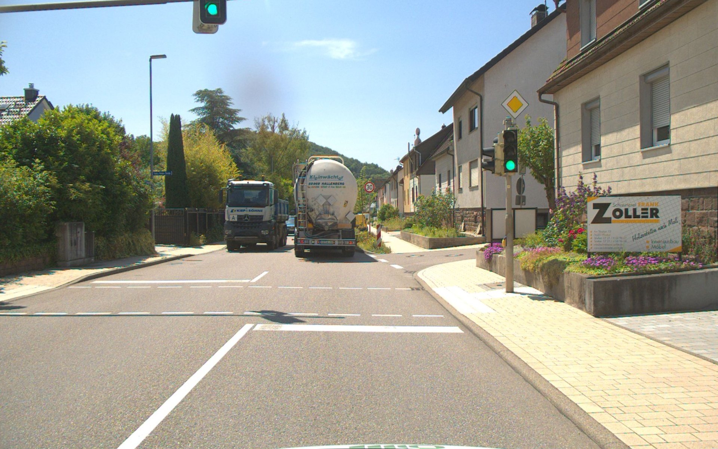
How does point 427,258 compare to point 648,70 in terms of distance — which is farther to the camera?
point 427,258

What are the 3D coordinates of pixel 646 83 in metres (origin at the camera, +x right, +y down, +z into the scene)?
(6.04, -2.81, 12.94)

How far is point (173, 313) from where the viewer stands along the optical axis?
32.9ft

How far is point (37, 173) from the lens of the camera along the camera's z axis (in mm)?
17041

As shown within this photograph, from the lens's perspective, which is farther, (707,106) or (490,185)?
(490,185)

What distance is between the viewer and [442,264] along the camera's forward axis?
64.2 ft

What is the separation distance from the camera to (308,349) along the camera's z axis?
722cm

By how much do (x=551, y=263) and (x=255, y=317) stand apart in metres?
5.65

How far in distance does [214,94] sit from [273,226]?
44611 mm

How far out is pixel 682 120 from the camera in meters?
11.4

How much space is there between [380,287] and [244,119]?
6380cm

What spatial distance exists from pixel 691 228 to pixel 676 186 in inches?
46.0

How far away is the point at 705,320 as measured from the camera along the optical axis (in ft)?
27.6

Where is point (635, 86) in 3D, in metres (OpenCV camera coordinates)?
(5.93, -2.80, 13.22)

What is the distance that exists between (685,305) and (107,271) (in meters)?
14.3

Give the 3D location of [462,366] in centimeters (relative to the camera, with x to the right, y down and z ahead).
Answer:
(104, 147, 641)

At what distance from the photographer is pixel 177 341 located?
7.57 meters

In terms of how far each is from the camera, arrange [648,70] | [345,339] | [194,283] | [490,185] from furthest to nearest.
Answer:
[490,185] → [194,283] → [648,70] → [345,339]

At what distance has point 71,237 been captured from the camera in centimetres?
1804

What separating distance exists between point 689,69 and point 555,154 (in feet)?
23.6

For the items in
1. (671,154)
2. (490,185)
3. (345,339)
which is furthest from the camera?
(490,185)

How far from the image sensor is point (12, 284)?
14.0 meters

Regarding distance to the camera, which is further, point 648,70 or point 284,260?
point 284,260
